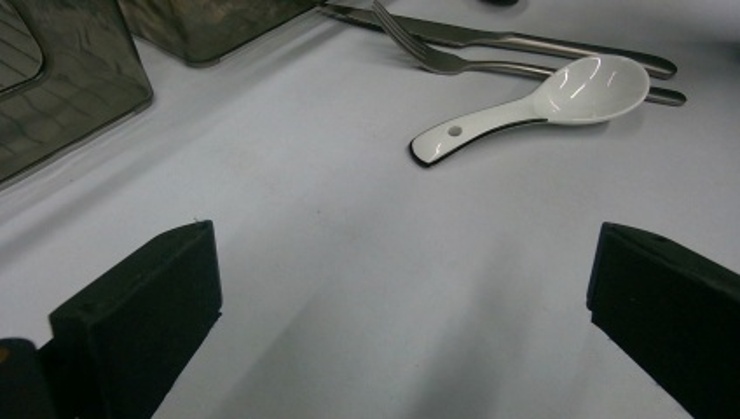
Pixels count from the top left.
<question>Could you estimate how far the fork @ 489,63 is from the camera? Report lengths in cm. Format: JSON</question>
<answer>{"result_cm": 21.9}</answer>
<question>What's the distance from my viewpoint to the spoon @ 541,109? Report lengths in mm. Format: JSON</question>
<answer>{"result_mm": 184}</answer>
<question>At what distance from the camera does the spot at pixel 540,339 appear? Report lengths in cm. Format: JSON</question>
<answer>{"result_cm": 12.5}</answer>
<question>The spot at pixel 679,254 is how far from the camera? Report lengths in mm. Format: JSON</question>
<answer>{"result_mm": 64}</answer>
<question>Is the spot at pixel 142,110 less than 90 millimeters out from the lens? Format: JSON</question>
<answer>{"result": false}</answer>
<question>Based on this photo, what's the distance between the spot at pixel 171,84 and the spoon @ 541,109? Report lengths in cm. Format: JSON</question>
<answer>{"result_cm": 18.3}</answer>
